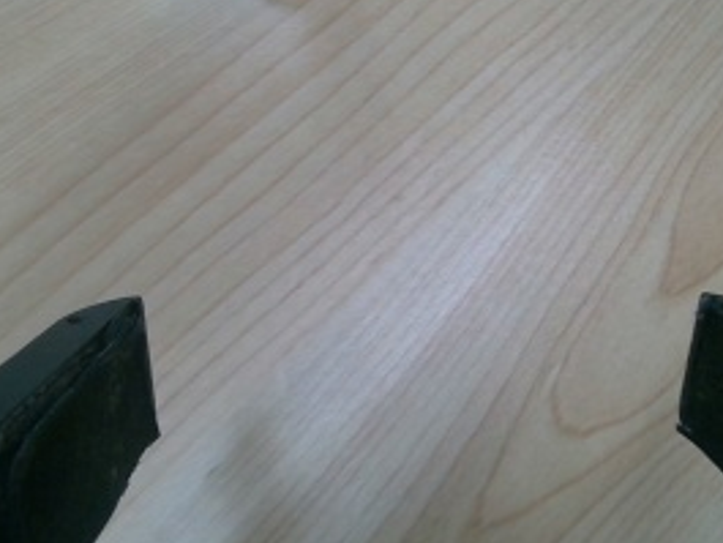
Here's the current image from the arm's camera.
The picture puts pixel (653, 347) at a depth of 5.3 in.
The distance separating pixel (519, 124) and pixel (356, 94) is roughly 1.8 in.
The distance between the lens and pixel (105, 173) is 6.3 in.
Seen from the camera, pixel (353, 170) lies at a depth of 6.2 in.
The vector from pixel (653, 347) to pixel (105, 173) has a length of 5.7 in.
